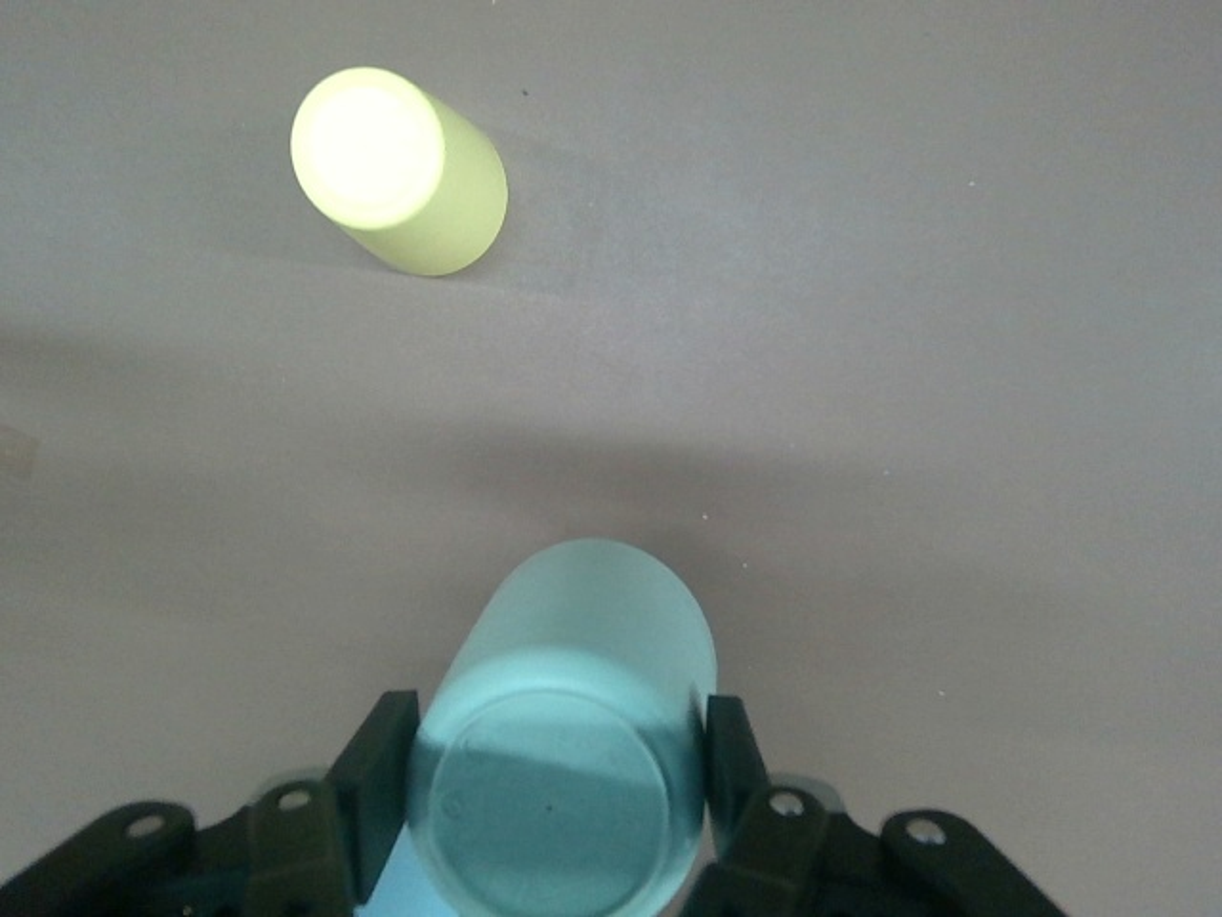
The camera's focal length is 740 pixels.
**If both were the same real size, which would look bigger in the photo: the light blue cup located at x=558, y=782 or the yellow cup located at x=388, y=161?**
the light blue cup

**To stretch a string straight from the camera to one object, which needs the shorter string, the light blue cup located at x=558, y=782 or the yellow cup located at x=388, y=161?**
the light blue cup

